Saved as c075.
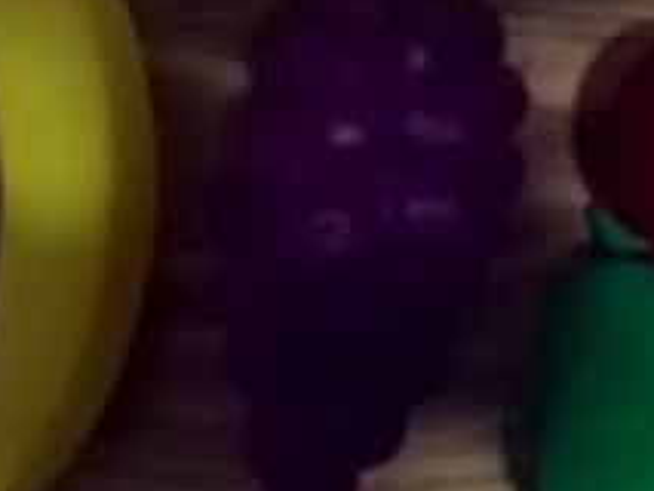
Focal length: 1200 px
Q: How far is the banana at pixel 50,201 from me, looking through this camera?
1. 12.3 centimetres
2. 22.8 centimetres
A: 2. 22.8 centimetres
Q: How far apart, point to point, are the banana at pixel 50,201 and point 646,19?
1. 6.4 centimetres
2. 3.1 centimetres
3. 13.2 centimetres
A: 3. 13.2 centimetres
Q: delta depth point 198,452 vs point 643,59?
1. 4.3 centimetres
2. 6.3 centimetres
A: 1. 4.3 centimetres
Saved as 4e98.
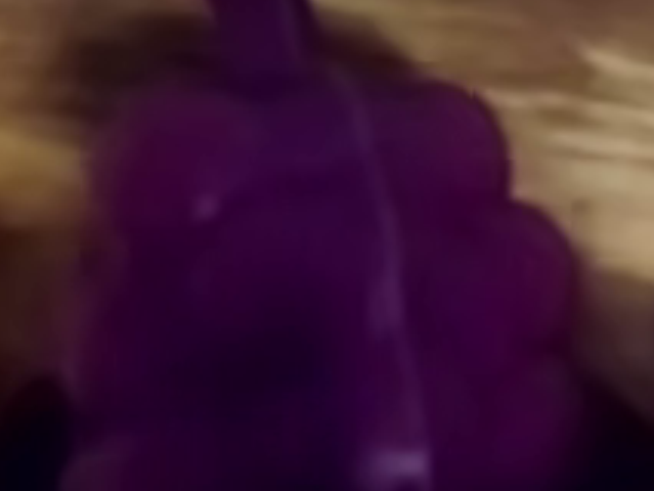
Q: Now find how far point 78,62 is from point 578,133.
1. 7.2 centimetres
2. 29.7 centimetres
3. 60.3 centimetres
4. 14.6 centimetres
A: 1. 7.2 centimetres
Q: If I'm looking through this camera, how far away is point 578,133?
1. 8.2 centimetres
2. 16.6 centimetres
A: 2. 16.6 centimetres
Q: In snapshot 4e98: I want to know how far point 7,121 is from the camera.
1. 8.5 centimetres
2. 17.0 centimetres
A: 2. 17.0 centimetres
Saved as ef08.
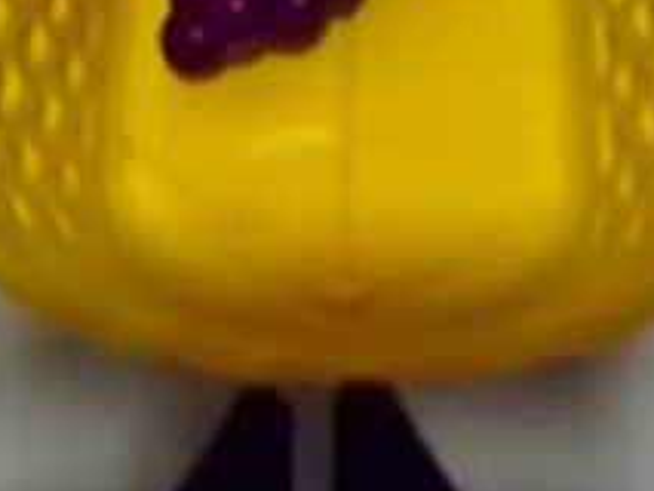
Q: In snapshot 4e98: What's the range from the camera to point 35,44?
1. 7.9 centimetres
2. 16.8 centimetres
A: 2. 16.8 centimetres
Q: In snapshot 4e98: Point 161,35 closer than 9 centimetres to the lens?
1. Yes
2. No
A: 2. No
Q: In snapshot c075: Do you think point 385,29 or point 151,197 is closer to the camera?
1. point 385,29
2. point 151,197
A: 1. point 385,29
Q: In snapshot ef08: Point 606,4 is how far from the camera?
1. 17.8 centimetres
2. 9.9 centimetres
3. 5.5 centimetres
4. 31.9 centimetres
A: 4. 31.9 centimetres
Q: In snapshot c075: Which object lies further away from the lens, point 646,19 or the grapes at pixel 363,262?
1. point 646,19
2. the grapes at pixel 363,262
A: 1. point 646,19
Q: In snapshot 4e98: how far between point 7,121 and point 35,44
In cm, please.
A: 1.2 centimetres.
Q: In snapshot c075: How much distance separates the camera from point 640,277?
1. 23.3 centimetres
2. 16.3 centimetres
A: 1. 23.3 centimetres
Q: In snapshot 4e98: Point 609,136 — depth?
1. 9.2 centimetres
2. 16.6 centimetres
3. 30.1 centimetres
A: 2. 16.6 centimetres
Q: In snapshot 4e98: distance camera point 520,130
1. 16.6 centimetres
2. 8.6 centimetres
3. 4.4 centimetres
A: 1. 16.6 centimetres
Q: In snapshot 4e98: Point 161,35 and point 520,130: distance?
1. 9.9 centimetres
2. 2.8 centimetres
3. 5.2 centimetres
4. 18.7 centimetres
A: 3. 5.2 centimetres
